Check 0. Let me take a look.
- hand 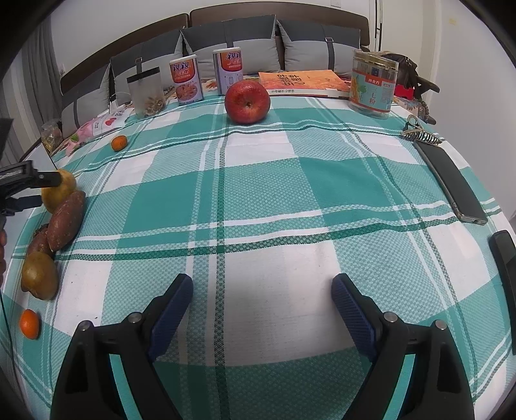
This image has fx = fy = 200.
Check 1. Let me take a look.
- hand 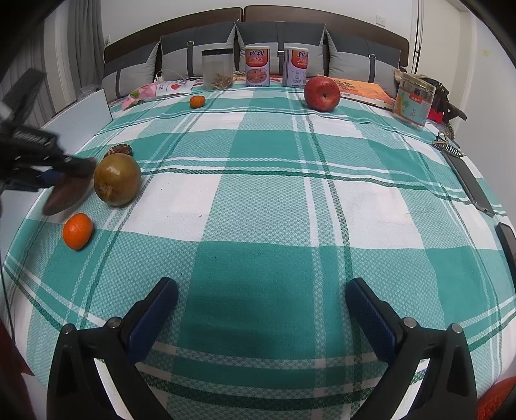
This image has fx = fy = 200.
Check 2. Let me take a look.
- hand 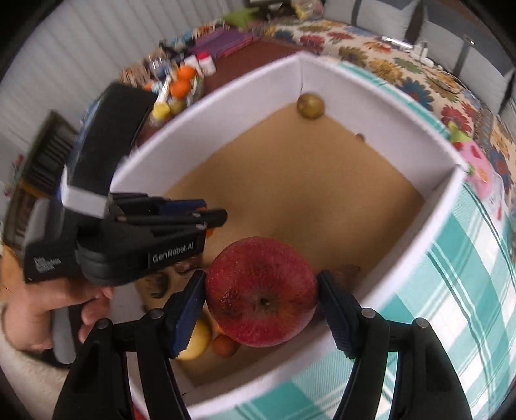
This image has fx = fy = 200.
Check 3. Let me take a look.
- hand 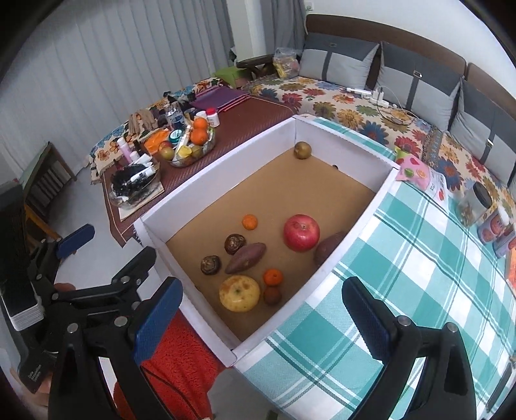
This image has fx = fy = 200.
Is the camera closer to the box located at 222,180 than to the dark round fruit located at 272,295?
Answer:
no
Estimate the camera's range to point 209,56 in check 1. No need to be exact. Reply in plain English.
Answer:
The camera is 36cm from point 209,56 in check 1.
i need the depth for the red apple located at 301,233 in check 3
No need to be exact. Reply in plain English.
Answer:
I'd say 34cm.
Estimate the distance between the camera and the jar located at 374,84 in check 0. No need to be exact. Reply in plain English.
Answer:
Its depth is about 25cm.
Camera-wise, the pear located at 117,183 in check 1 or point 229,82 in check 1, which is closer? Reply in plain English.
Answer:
The pear located at 117,183 in check 1 is closer to the camera.
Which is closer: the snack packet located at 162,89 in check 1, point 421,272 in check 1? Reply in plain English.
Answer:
It's point 421,272 in check 1.
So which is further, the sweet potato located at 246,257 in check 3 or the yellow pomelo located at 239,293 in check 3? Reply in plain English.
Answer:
That would be the sweet potato.
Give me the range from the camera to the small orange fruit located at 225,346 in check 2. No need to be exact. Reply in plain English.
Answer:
Approximately 21cm.
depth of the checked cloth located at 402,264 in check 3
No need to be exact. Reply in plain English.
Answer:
Roughly 34cm.
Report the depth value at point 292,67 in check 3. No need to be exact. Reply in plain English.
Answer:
Estimated at 111cm.
